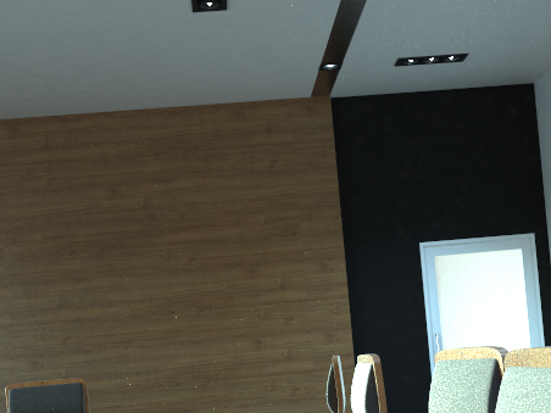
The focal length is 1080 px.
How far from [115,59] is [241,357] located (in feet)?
10.6

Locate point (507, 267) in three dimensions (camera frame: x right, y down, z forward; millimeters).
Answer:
(2394, 626, 11079)

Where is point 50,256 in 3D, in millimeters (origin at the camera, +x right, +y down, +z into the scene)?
(-2222, 500, 10762)

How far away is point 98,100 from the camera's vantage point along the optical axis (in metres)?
10.5

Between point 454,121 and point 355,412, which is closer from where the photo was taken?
point 355,412

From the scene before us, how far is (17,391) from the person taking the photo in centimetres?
525

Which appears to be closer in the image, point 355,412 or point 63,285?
point 355,412

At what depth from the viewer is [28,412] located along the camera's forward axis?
5.21 metres

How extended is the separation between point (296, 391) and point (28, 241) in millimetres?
3042

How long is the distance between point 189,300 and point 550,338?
3.71m

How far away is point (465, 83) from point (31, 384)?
273 inches

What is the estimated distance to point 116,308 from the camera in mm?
10720

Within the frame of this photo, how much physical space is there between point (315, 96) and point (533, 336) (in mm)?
3312

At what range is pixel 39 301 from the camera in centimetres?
1070

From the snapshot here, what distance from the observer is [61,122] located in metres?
11.0

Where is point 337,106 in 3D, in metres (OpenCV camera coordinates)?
(0.63, -1.01, 11.21)

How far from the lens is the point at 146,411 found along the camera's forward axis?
10.6 m

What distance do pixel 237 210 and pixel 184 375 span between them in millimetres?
1739

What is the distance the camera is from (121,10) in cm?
802

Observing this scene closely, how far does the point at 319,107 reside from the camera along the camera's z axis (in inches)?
437

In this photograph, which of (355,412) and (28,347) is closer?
(355,412)
